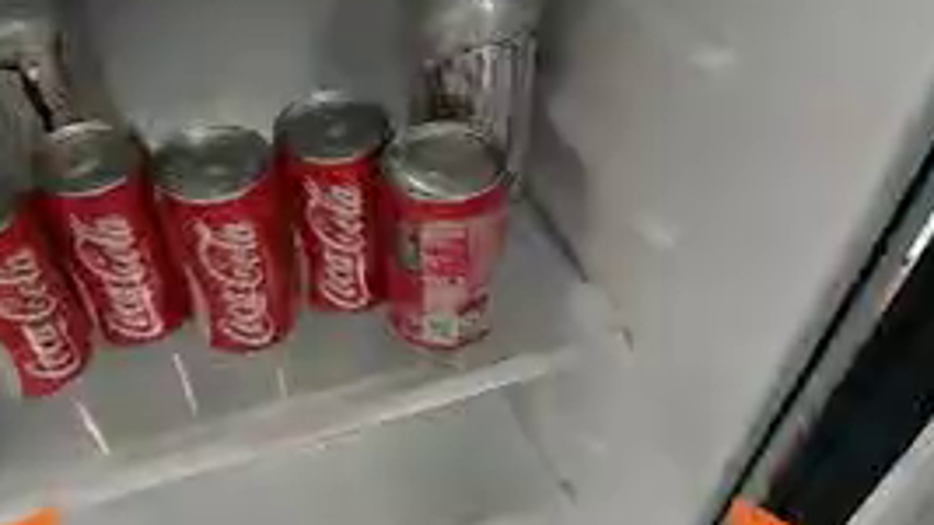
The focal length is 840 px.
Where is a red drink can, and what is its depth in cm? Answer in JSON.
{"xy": [334, 134], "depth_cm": 38.1}
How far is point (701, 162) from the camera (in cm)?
33.1
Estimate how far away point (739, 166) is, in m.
0.310
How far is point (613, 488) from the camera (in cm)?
49.8
